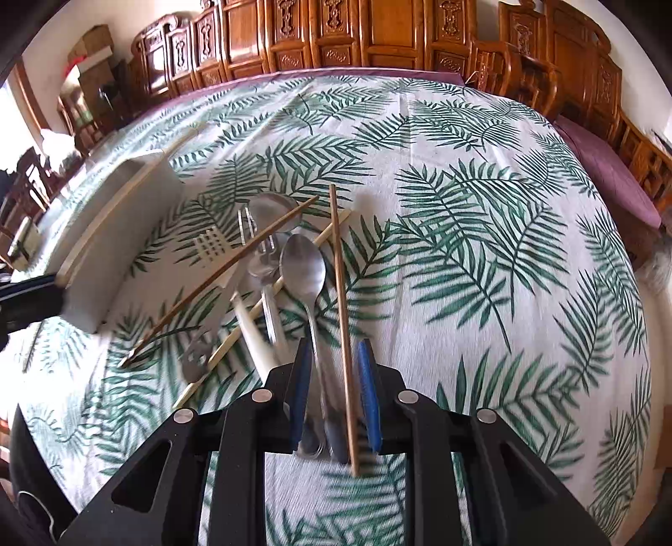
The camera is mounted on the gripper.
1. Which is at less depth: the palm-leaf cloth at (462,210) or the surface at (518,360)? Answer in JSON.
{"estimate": "surface at (518,360)"}
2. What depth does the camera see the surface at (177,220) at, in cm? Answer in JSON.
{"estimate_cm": 22.4}
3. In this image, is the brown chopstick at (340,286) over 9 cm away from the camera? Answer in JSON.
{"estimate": true}
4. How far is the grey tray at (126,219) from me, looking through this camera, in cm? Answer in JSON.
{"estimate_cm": 18.3}
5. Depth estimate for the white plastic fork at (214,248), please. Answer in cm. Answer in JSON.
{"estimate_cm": 19.8}
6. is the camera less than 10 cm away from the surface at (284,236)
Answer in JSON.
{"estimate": false}
